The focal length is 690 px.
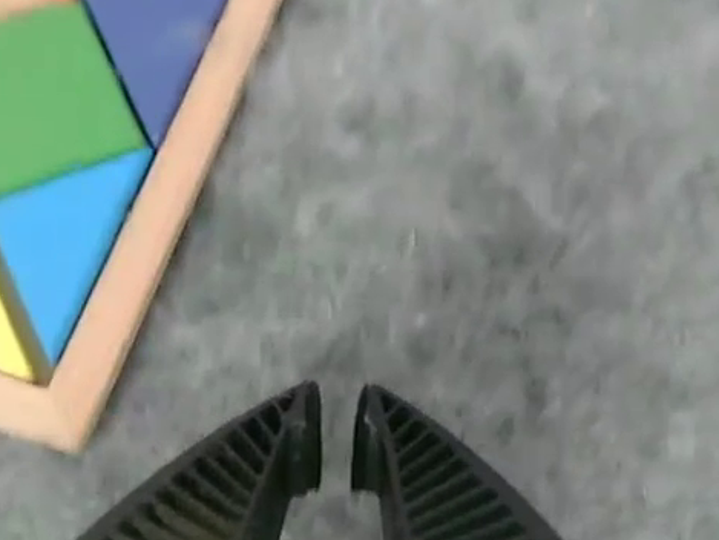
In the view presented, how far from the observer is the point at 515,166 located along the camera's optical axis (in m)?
0.172

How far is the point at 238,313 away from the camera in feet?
0.491

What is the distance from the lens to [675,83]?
189 millimetres

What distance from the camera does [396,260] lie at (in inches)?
6.30

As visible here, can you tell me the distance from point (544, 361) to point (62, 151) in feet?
0.379

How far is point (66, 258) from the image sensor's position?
0.137m

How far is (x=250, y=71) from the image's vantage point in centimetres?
16.1

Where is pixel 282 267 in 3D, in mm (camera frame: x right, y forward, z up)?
(-17, 154, 0)

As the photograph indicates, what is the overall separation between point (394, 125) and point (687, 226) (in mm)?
81

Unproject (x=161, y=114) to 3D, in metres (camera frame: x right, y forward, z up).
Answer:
(-0.042, 0.149, 0.033)

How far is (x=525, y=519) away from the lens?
0.303 ft

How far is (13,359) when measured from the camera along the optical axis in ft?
0.430

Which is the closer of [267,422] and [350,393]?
[267,422]

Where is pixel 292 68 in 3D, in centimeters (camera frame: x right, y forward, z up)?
(-1.6, 16.5, 4.8)

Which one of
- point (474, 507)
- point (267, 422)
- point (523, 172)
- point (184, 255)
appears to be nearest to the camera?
point (474, 507)

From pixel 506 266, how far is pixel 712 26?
0.321ft

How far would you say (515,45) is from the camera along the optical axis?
0.181 metres

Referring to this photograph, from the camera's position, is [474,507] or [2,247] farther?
[2,247]

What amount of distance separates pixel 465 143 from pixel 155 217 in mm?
76

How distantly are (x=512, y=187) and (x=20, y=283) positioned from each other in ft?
0.367

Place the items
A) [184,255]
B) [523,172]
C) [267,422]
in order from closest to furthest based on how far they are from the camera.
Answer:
1. [267,422]
2. [184,255]
3. [523,172]
